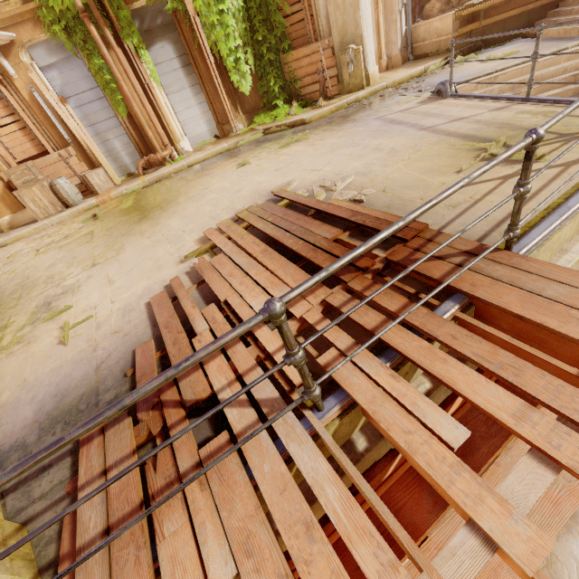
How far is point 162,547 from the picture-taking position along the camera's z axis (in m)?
1.51

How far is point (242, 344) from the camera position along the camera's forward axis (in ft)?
8.02

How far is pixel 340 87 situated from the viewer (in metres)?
10.1

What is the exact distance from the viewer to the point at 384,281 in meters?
2.67

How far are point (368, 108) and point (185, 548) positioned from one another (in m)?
9.72

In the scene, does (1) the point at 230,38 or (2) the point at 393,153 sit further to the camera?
(1) the point at 230,38

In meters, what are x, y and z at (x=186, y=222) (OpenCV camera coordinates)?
(-1.96, -1.29, 5.52)

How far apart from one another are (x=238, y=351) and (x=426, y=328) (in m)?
1.45

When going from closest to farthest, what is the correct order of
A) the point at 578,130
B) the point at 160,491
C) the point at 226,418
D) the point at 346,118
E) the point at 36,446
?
the point at 160,491, the point at 226,418, the point at 36,446, the point at 578,130, the point at 346,118

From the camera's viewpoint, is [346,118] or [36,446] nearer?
[36,446]

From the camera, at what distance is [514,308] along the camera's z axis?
1938 mm

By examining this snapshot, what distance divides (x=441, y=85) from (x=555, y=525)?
8.03 metres

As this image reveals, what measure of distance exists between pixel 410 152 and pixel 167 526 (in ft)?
18.2

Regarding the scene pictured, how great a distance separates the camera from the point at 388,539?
1562 millimetres

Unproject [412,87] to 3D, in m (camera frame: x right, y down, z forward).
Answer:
(3.55, -5.85, 8.38)

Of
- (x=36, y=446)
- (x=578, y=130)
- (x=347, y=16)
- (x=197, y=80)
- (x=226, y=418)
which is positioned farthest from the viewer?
(x=197, y=80)

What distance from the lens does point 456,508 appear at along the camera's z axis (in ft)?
4.72

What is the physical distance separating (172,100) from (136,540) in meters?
11.9

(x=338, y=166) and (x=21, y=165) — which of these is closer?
(x=338, y=166)

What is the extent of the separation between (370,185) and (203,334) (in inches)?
128

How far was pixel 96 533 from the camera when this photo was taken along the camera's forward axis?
5.42 feet

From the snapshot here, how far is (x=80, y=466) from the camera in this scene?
2.02m

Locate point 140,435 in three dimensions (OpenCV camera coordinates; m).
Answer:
(-1.08, 1.06, 2.11)
